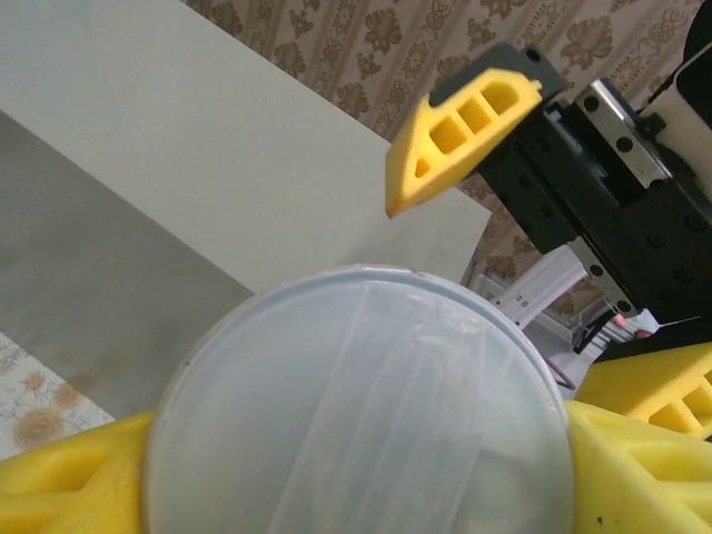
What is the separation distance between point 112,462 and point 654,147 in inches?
7.40

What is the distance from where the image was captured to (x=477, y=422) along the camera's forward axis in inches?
2.75

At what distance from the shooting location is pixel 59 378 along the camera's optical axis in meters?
0.477

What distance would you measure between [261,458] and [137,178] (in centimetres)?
22.4

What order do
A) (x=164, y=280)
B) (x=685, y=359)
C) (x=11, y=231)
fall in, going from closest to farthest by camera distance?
1. (x=685, y=359)
2. (x=164, y=280)
3. (x=11, y=231)

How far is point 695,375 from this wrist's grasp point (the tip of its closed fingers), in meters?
0.112

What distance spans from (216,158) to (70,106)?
0.088 meters

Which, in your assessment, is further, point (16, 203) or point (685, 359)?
point (16, 203)

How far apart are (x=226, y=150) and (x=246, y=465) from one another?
25.6 cm

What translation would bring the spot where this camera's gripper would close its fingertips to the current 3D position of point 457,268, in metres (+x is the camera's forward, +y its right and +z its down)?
(0.212, 0.067, -0.034)

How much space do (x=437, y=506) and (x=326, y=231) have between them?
0.221 meters

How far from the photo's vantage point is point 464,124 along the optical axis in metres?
0.146

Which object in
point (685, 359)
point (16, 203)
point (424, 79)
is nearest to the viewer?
point (685, 359)

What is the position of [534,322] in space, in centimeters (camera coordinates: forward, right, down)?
(85.8, 34.7, 10.8)

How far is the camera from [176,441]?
0.067 metres

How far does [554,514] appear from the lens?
7.0 cm

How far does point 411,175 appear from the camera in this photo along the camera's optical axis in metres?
0.142

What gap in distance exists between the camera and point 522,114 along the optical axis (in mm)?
147

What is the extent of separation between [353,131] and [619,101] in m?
0.232

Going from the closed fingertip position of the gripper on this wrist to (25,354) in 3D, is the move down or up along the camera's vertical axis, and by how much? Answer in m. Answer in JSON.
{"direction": "down", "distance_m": 0.062}

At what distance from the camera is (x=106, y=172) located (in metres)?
0.237

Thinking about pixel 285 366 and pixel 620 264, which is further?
pixel 620 264

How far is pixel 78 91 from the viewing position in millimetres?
268

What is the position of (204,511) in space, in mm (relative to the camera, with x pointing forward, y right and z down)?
(65, -24, 37)

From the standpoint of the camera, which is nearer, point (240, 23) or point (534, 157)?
point (534, 157)

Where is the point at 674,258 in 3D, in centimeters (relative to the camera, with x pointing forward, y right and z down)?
(15.8, 11.6, -0.3)

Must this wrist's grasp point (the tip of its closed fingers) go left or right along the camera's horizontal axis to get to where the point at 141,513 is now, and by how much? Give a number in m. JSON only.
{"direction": "left", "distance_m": 0.038}
